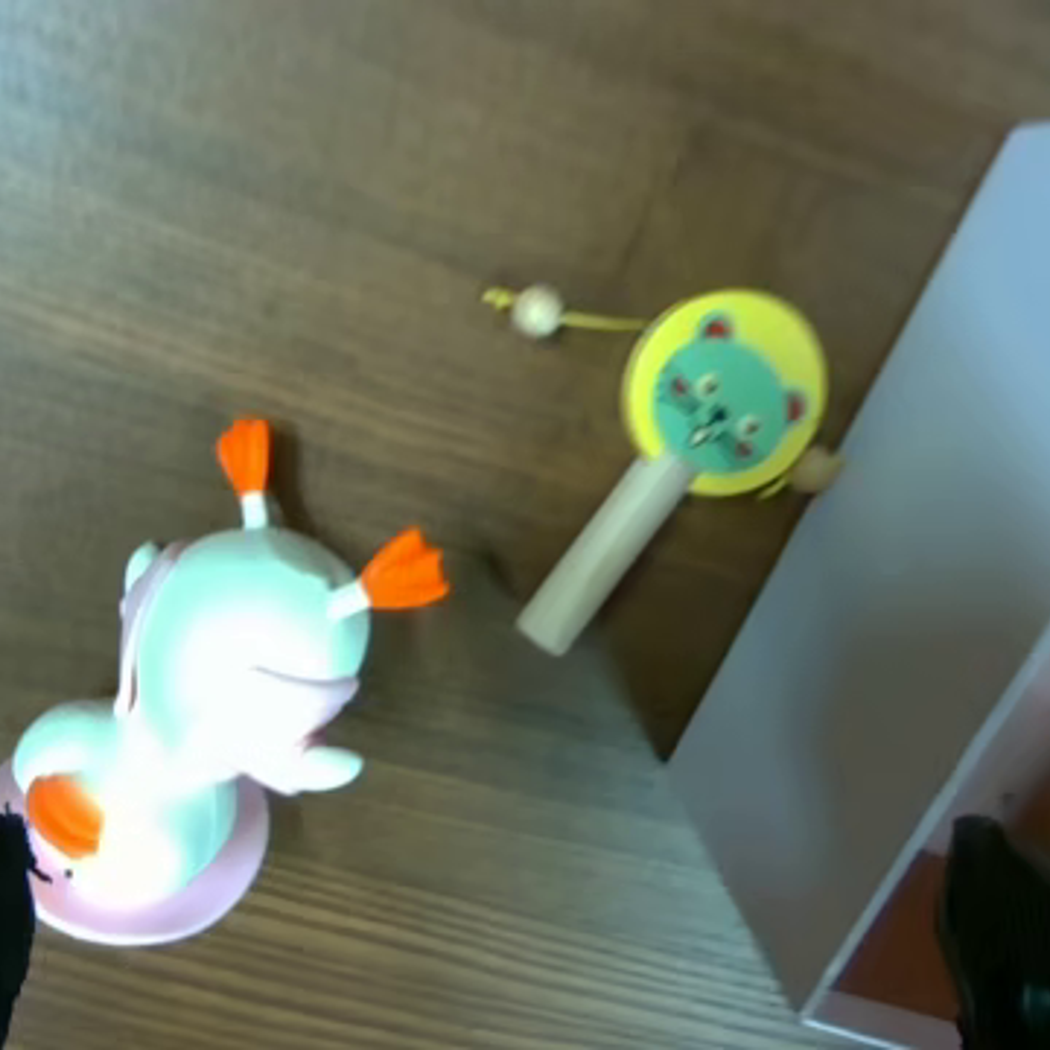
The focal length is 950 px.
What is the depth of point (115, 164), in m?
0.208
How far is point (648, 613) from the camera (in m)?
0.259
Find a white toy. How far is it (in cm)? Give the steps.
Position in the image: (246, 602)
Edges: (55, 926), (326, 553)
Apparent size = sqrt((326 - 55)^2 + (926 - 553)^2) = 461 px
Physical size: about 10.1 cm
Distance = focal length * physical size / apparent size = 950 * 10.1 / 461 = 20.8 cm
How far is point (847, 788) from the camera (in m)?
0.200
